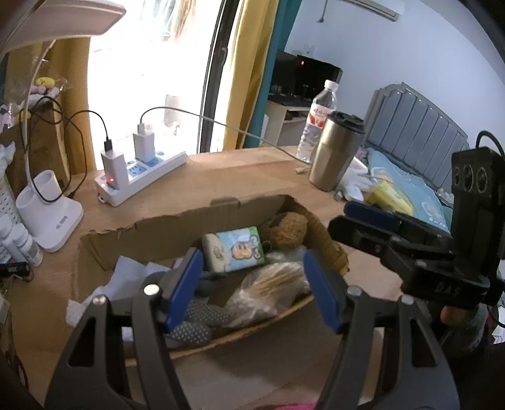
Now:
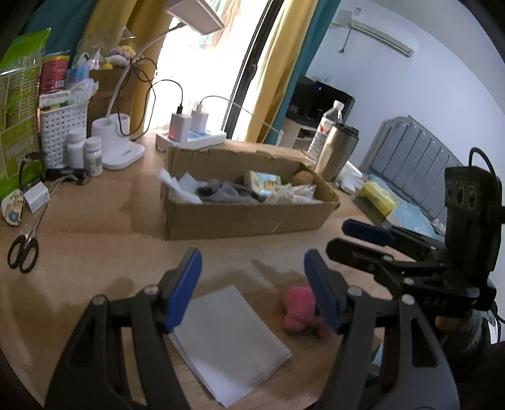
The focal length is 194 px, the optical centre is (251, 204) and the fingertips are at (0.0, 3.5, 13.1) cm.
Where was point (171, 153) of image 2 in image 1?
[89, 240]
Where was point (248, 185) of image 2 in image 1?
[208, 262]
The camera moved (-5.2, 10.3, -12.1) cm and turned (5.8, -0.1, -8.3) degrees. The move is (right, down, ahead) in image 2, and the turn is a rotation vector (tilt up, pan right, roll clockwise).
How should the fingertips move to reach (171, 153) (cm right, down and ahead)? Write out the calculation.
Same point in image 1: (89, 240)
Lens distortion: too large to triangulate
Depth: about 25.8 cm
Right of the camera: about -11.5 cm
Down from the camera: about -7.3 cm
From the fingertips = (right, down, depth) - fingertips = (-11.5, -7.3, 25.8) - (0.0, 3.5, 13.1) = (-11.5, -10.8, 12.7) cm
If I closed now, would that point be between the fingertips? no
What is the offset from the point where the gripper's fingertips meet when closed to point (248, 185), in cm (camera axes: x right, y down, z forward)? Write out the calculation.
Same point in image 1: (208, 262)
Lens distortion: small
Corrected for the turn = (208, 262) rotated by (-5.8, 0.1, 8.3) degrees = (197, 277)
Shift in y = 277 - 185 = 92 px
Pixels from centre = 277 - 204 = 73 px
Depth = (focal length * move down - pixels from centre * move ahead) / shift = (194 * 10.3 - 73 * (-12.1)) / 92 = (1998.2 - (-883.3)) / 92 = 2881.5 / 92 = 31.3 cm
Right of the camera: about -0.4 cm
Down from the camera: about -2.9 cm
From the fingertips = (right, down, depth) - fingertips = (-0.4, -2.9, 31.3) - (0.0, 3.5, 13.1) = (-0.4, -6.4, 18.2) cm
If I closed now, would that point be between the fingertips? no
